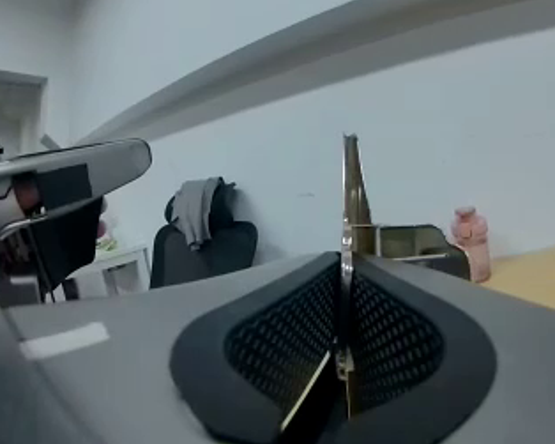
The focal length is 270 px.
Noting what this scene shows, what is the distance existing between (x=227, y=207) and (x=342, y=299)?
3.007 feet

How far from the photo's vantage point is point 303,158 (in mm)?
887

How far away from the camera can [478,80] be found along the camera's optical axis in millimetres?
498

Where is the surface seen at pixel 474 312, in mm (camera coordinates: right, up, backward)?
(51, -29, -64)

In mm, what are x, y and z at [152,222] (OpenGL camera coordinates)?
(-718, -25, -1595)

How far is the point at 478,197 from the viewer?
592 mm

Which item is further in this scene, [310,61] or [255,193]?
[255,193]

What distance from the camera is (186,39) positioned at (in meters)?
0.90

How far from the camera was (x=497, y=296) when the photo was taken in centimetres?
6.7

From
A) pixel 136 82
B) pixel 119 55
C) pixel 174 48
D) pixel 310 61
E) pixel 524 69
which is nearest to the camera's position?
pixel 524 69

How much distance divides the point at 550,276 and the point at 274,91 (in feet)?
3.26

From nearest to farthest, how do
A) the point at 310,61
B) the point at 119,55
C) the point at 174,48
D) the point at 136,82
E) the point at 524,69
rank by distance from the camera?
the point at 524,69 < the point at 310,61 < the point at 174,48 < the point at 136,82 < the point at 119,55

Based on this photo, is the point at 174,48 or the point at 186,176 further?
the point at 186,176

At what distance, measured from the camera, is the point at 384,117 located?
68.4 centimetres

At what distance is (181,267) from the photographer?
1068 millimetres

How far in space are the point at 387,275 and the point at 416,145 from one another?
695 millimetres

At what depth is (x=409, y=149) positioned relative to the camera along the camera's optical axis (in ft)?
2.19

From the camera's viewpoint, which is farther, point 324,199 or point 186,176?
point 186,176

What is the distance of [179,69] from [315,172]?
0.68m

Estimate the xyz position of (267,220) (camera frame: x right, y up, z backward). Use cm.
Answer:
(-3.7, 0.6, -104.5)

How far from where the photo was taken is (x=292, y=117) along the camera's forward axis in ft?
2.86

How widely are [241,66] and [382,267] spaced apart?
1.00 metres

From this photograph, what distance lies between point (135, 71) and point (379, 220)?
1328 millimetres
